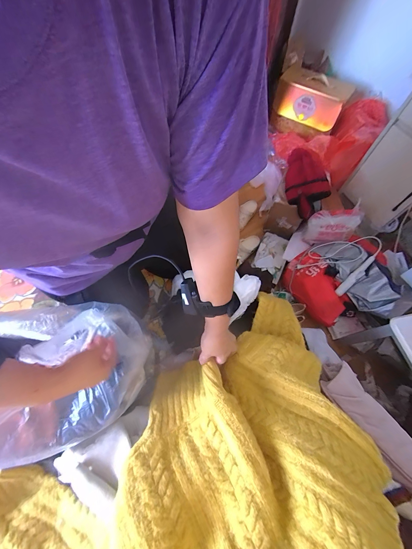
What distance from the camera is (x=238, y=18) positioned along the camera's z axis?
15.7 cm

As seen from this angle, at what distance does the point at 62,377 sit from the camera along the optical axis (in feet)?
1.110

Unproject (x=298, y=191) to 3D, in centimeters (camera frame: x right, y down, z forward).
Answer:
(44.0, -39.7, 112.2)

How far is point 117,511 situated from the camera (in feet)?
1.243

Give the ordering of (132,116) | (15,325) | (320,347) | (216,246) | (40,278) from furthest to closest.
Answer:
(320,347)
(15,325)
(40,278)
(216,246)
(132,116)

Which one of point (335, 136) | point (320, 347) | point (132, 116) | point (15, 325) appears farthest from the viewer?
point (335, 136)

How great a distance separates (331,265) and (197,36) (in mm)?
1143

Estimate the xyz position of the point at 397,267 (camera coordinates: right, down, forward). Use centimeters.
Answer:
(95.0, -3.5, 116.8)

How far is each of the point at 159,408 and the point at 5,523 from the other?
0.334 m

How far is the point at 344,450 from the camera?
1.426 feet

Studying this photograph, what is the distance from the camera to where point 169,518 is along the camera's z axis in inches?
14.73

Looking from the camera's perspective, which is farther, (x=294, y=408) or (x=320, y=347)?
(x=320, y=347)

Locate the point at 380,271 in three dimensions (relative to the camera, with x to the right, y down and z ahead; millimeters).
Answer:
(776, -13, 1049)

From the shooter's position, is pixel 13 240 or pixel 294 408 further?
pixel 294 408

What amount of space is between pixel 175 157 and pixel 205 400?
0.441 meters

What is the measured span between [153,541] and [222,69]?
0.584 meters

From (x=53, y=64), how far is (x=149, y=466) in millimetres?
533

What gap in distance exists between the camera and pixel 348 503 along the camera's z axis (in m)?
0.371

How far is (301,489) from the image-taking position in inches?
15.45

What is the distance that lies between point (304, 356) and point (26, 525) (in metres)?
0.646

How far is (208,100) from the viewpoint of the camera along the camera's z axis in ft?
0.605

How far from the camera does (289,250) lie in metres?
1.229

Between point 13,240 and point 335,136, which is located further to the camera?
point 335,136
